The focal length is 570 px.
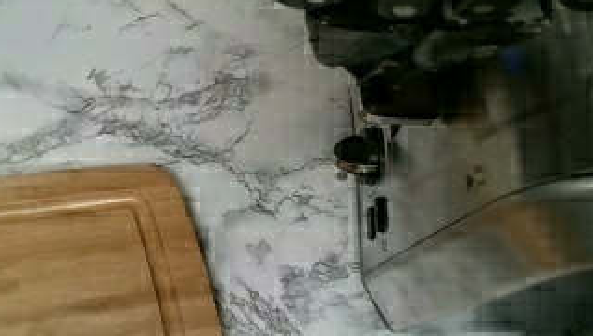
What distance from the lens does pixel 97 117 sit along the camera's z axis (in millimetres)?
317

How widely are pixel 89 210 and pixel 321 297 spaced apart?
12.7 cm

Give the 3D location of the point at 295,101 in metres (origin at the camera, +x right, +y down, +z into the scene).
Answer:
(-0.001, -0.040, 0.340)

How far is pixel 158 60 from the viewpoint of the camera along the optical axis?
335 millimetres

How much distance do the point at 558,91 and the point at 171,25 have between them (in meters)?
0.244

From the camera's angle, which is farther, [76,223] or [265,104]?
[265,104]

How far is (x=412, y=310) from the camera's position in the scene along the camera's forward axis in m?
0.243

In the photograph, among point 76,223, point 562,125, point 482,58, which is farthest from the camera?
point 76,223

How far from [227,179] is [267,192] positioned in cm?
2.4

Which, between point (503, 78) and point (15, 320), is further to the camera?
point (15, 320)

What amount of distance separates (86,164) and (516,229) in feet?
0.742

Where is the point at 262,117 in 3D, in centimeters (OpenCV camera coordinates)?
(-2.0, -2.9, 33.2)

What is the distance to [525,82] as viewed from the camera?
168 millimetres

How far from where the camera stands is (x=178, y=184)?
0.311 metres

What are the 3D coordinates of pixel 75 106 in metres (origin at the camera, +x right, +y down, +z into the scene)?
(-0.124, -0.034, 0.317)

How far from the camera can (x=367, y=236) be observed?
27.3 cm

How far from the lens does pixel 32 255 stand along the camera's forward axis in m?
0.267

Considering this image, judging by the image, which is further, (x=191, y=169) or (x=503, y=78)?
(x=191, y=169)

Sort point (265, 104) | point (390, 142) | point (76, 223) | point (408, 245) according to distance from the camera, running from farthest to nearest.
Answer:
1. point (265, 104)
2. point (76, 223)
3. point (390, 142)
4. point (408, 245)

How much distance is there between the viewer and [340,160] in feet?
0.879

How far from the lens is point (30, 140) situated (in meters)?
0.306

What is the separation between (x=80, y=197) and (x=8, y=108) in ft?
0.247

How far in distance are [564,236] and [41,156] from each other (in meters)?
0.257
